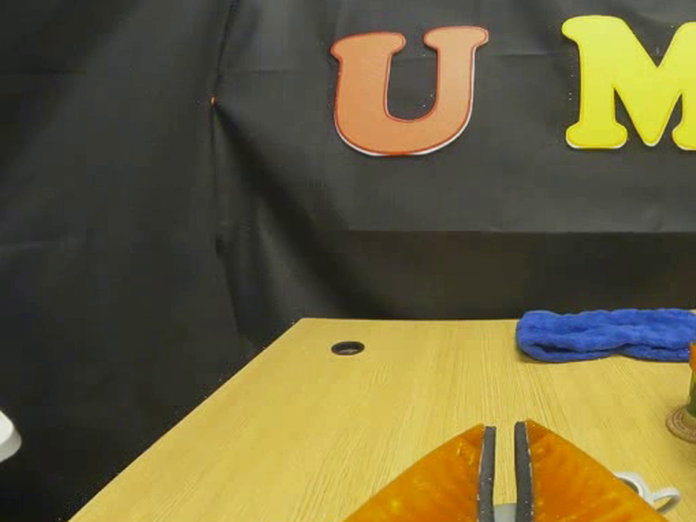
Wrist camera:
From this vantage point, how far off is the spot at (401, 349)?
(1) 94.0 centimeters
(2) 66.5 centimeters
(2) 66.5 centimeters
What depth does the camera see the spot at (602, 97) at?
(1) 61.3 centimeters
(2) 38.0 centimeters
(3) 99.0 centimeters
(1) 61.3 centimeters
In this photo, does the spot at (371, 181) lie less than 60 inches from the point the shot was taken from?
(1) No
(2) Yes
(2) Yes
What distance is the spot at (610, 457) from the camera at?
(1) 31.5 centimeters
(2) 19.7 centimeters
(1) 31.5 centimeters
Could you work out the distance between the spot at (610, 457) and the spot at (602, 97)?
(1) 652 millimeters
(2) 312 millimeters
(1) 652 millimeters
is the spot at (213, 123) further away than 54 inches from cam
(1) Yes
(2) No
(2) No
